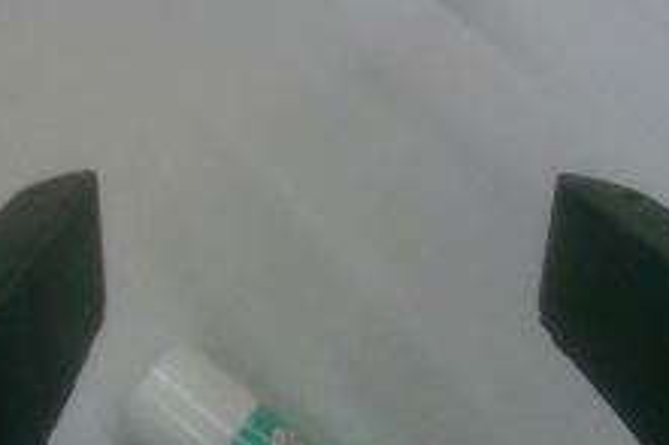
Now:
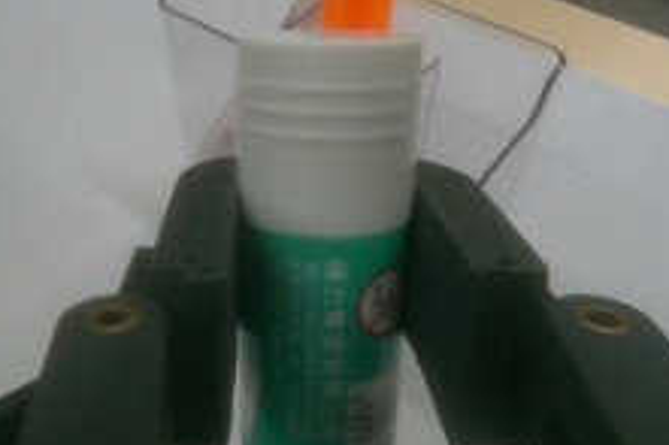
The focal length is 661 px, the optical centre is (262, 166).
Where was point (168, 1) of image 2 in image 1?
out of view
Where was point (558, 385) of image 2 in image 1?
on the gripper
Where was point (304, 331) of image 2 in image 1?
moved
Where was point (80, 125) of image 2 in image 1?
out of view
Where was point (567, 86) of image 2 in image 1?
out of view
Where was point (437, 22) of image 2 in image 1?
out of view
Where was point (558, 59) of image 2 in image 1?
out of view
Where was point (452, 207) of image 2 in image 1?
on the gripper
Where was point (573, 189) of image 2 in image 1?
out of view
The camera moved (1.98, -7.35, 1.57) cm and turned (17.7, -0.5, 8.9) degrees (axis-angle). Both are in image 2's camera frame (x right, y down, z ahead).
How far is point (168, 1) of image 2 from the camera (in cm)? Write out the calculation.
Match in image 1: out of view, so can't triangulate
Depth by eye ≈ 23.6 cm
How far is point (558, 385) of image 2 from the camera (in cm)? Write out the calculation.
Match in image 1: it moves with the camera, so can't triangulate
Depth by eye ≈ 6.2 cm
